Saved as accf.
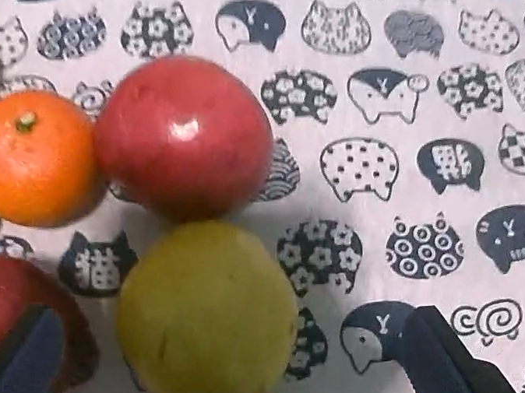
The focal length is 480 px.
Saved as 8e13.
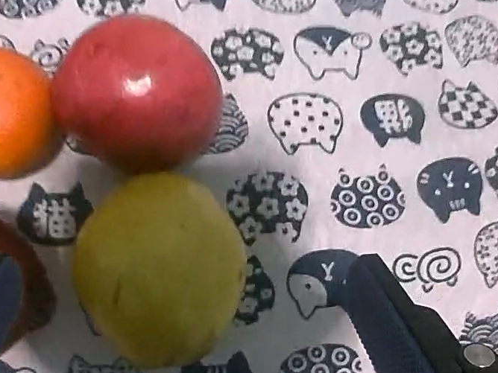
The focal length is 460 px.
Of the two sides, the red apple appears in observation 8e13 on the left.
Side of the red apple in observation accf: left.
